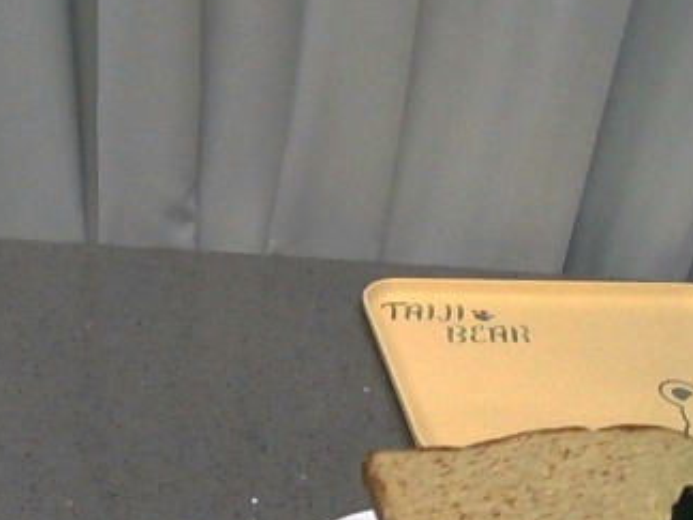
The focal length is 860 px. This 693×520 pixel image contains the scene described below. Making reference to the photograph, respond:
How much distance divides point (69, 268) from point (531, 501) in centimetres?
46.2

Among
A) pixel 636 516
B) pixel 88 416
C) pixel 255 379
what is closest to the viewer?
pixel 636 516

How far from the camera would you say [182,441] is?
0.498 metres

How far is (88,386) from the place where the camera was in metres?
0.538

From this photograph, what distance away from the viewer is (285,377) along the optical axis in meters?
0.575

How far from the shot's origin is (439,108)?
688 millimetres

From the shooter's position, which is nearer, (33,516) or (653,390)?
(33,516)

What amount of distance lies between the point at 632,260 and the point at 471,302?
16.2 cm

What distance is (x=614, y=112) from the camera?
2.373 ft

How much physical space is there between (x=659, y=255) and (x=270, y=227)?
0.330 m

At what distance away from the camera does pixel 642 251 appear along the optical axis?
76.7 cm

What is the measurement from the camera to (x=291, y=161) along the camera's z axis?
2.268 feet

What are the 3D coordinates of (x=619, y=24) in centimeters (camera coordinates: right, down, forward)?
(19.4, -16.8, 67.2)

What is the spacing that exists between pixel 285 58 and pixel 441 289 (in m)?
0.220

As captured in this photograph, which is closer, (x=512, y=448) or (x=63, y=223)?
(x=512, y=448)

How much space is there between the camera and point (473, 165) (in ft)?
2.342

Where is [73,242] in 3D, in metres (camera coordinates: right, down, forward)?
(-0.235, -0.016, 0.719)

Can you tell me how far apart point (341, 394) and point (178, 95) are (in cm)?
26.5

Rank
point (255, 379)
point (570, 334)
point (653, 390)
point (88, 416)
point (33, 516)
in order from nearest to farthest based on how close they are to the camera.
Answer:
point (33, 516), point (88, 416), point (255, 379), point (653, 390), point (570, 334)

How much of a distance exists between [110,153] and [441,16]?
0.884 feet

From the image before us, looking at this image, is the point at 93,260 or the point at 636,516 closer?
the point at 636,516

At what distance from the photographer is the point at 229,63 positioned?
0.660 meters

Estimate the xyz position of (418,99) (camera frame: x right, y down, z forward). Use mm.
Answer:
(52, -121, 684)
